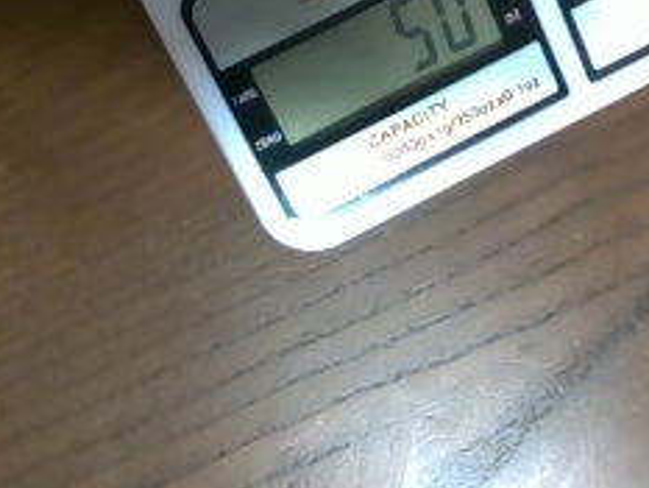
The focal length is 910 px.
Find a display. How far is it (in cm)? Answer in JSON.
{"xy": [427, 29], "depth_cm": 19.1}
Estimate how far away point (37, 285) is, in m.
0.20
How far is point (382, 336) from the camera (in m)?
0.22
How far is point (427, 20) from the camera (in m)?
0.19
